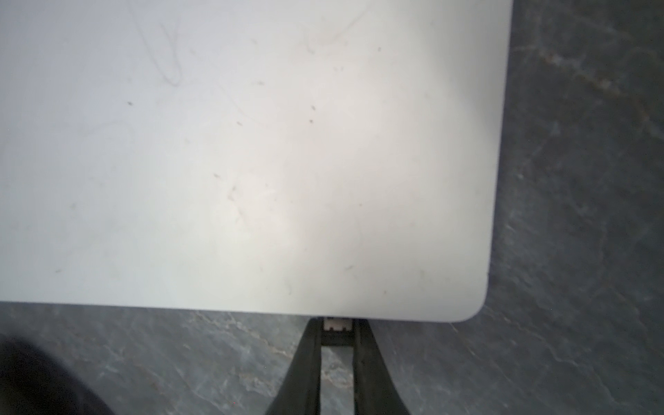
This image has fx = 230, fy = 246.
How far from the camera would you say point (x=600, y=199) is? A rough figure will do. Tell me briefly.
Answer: Depth: 76 millimeters.
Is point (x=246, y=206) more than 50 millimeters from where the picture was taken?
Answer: Yes
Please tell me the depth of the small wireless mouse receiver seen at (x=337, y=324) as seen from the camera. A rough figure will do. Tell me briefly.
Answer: Close to 90 millimeters.
